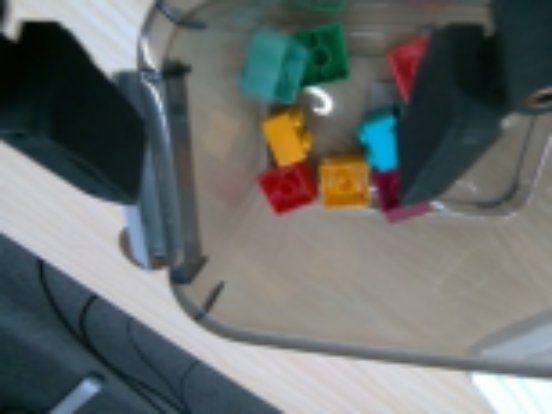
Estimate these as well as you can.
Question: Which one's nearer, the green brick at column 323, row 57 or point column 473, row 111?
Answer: Point column 473, row 111 sits closer.

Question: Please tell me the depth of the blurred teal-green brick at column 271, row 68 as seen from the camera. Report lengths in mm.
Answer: Roughly 212 mm from the viewpoint.

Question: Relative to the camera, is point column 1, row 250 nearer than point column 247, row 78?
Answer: no

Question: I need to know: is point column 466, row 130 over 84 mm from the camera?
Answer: no

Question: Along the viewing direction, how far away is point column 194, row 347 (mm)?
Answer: It's about 395 mm away.

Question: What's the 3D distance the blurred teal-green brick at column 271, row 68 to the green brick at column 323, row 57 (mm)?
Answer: Around 33 mm, point to point.

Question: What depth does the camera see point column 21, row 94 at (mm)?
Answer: It's about 69 mm away.

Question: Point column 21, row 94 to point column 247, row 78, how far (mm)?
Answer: 161 mm

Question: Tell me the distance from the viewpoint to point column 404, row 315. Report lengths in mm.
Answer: I'd say 198 mm.

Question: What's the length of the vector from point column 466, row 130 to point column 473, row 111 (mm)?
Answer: Close to 3 mm.

